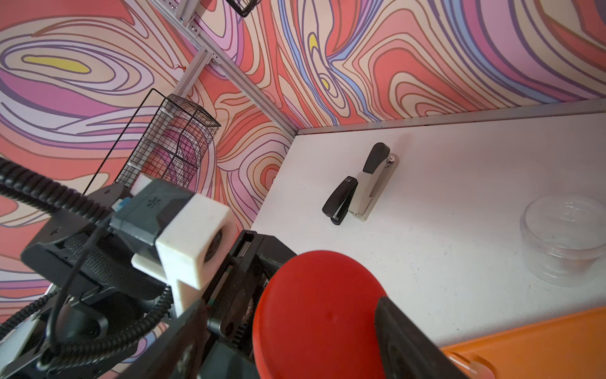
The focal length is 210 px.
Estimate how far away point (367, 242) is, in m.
0.423
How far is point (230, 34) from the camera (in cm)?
57.2
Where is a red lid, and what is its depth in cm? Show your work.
Position in the image: (314, 336)
Endpoints: (255, 314), (374, 314)
Span in the image = 374 - 255 = 119 px
Real span ≈ 5.1 cm
Depth = focal length * real span / span in the image = 210 * 5.1 / 119 = 9.0 cm
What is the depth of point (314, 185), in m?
0.608
